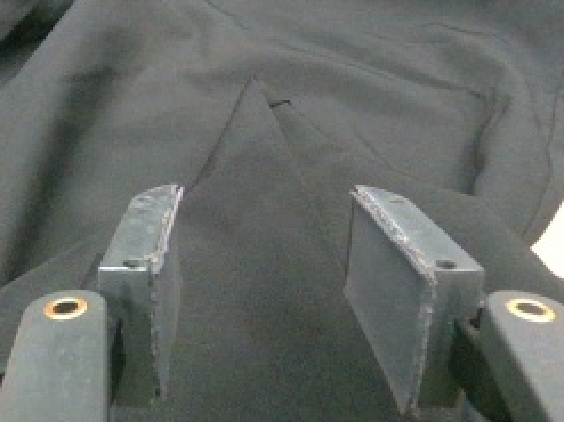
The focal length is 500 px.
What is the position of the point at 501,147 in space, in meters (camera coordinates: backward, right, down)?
(-0.191, 0.079, -0.024)

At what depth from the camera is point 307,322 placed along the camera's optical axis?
13.9 cm

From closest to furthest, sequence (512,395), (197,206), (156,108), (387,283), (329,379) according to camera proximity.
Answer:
(512,395)
(387,283)
(329,379)
(197,206)
(156,108)

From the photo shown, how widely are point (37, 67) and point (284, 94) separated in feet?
0.33

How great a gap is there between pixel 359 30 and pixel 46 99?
0.491 ft

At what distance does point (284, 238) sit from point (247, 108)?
0.06 metres

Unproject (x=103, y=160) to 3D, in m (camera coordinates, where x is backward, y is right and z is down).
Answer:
(-0.180, -0.067, -0.019)

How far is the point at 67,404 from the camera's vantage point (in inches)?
2.00

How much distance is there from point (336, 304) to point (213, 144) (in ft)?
0.27

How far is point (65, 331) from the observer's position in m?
0.06

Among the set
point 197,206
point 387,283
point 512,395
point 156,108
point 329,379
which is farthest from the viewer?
point 156,108

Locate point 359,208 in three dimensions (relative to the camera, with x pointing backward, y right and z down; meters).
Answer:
(-0.099, 0.015, -0.001)

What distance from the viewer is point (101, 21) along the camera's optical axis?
20.6 cm

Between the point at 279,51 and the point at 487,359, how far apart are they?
0.19 m

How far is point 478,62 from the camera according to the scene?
0.761ft

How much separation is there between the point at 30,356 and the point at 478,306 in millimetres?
61

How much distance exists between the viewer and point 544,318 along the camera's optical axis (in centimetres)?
6.9

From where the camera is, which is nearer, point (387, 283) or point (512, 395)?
point (512, 395)

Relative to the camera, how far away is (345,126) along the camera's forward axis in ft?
0.67

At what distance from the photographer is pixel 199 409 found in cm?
13.1

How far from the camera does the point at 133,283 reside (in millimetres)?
70

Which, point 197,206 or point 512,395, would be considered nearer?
point 512,395

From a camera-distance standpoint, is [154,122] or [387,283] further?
[154,122]
